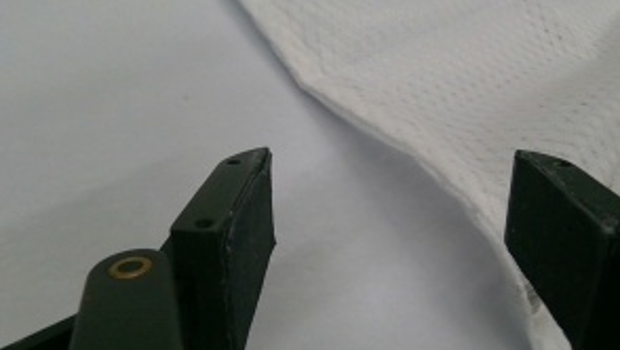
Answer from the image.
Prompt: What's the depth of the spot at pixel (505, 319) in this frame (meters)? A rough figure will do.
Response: 0.15 m, roughly.

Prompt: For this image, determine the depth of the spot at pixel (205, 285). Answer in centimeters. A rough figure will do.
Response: It's 7 cm away.

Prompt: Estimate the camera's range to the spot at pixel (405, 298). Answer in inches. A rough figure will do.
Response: I'd estimate 6 in.

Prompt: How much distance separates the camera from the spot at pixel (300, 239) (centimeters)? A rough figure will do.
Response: 15 cm.

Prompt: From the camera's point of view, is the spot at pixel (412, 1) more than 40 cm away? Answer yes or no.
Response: no

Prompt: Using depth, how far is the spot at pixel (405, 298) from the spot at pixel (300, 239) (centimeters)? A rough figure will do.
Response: My estimate is 4 cm.

